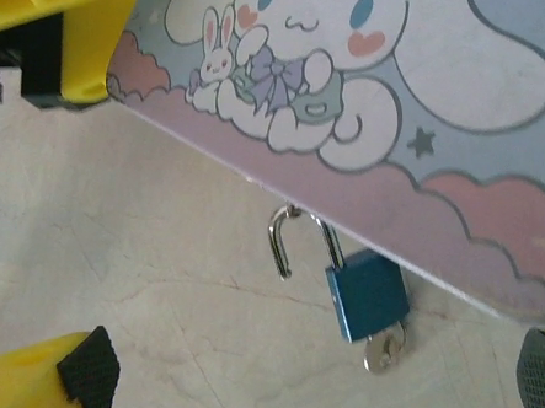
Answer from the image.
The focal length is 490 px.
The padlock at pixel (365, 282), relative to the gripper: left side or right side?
Should be right.
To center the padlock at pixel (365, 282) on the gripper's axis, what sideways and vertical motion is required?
Go 0.018 m right and 0.029 m down.
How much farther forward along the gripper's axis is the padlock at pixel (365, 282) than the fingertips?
Still 0.059 m.
